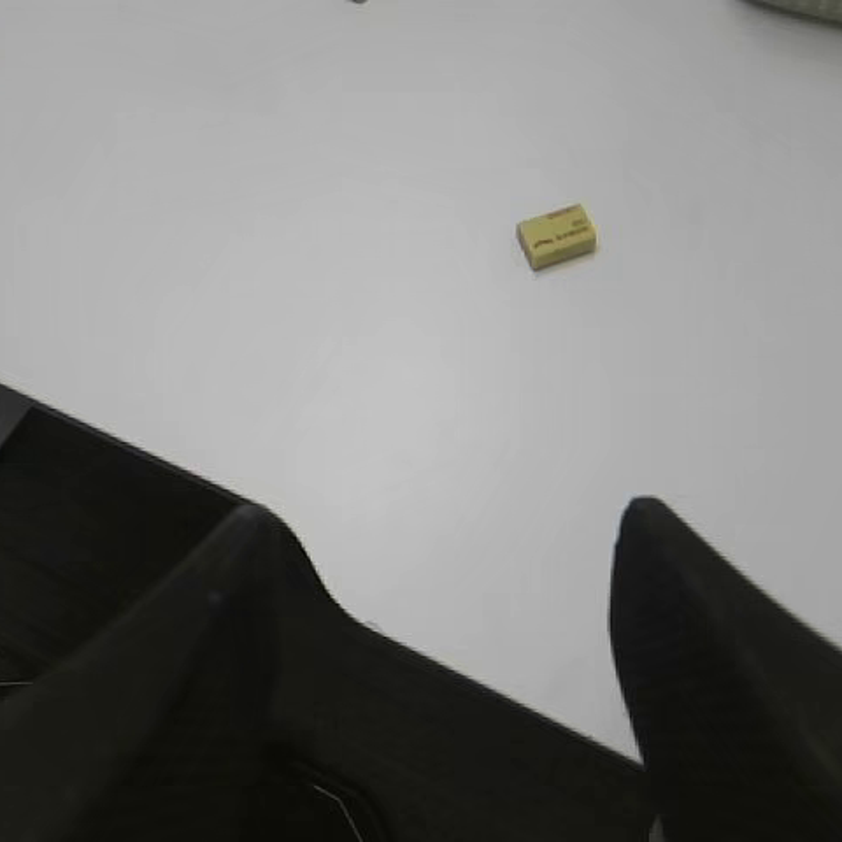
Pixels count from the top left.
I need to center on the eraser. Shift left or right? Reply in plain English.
Right!
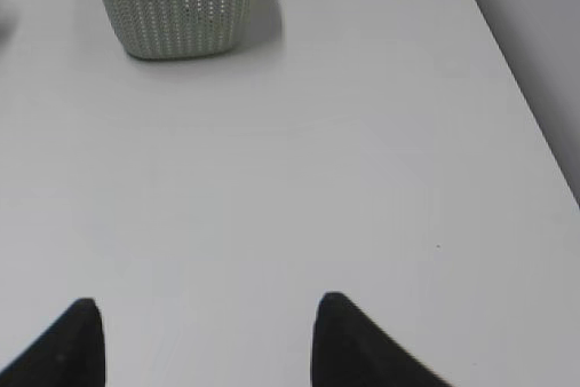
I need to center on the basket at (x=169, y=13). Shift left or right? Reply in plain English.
Left!
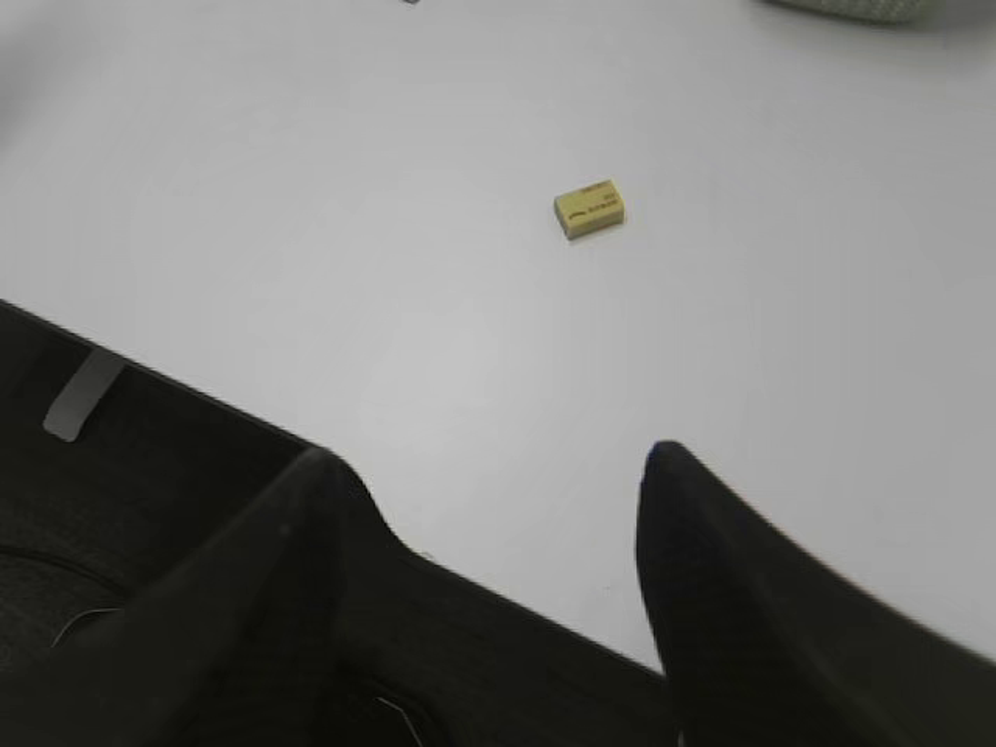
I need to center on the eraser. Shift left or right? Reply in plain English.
Right!
